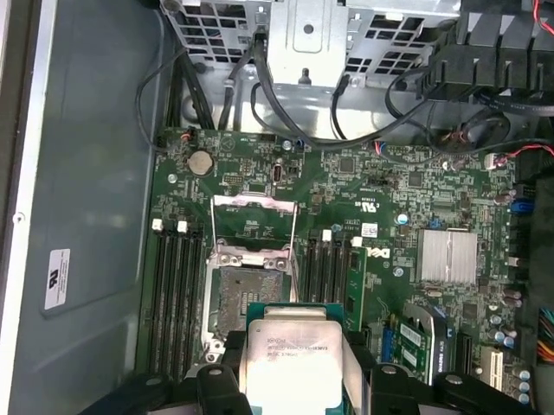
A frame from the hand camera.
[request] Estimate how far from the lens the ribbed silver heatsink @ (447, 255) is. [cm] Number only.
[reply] 27.4
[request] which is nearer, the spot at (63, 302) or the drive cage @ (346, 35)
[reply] spot at (63, 302)
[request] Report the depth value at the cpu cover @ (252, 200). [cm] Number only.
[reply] 28.8
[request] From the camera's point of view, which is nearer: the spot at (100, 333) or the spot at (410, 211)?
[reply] spot at (100, 333)
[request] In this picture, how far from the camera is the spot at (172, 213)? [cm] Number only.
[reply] 28.9
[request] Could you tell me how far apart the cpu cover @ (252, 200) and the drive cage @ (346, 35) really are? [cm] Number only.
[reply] 14.1
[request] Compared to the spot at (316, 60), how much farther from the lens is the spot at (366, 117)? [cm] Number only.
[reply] 9.4
